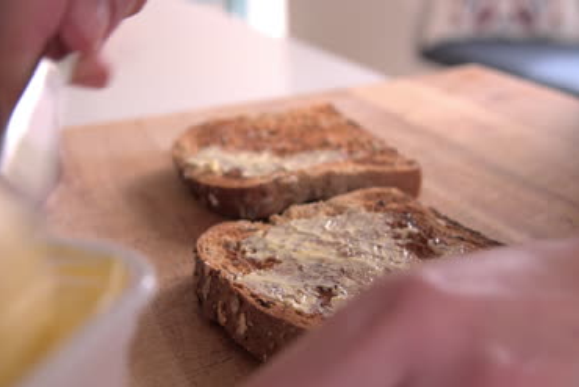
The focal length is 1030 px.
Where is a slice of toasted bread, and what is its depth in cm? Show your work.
Location: (316, 260)
Opposite edges: (201, 298), (495, 242)
Size in pixels = √((495 − 201)² + (298 − 242)²) = 299 px
Real size ≈ 12.3 cm
Distance from the camera = focal length × real size ÷ size in pixels = 1030 × 12.3 ÷ 299 = 42.4 cm
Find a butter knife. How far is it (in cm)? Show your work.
Location: (35, 132)
Opposite edges: (19, 193), (53, 60)
Size in pixels = √((53 − 19)² + (193 − 60)²) = 137 px
Real size ≈ 5.3 cm
Distance from the camera = focal length × real size ÷ size in pixels = 1030 × 5.3 ÷ 137 = 39.8 cm
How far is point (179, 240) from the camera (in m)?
0.476
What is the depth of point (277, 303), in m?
0.395
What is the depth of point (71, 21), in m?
0.419
